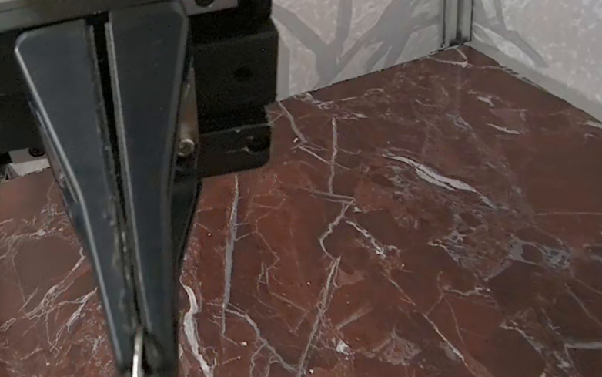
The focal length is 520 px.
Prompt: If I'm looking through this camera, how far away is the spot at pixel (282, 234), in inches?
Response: Approximately 23 inches

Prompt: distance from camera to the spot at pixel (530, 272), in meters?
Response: Approximately 0.54 meters

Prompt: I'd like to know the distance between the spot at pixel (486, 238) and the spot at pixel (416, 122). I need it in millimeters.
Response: Approximately 186 millimeters

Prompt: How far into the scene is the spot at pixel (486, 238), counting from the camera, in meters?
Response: Approximately 0.57 meters

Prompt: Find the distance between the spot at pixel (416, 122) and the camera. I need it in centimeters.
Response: Approximately 71 centimeters

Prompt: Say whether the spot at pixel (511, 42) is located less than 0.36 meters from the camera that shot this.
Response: No

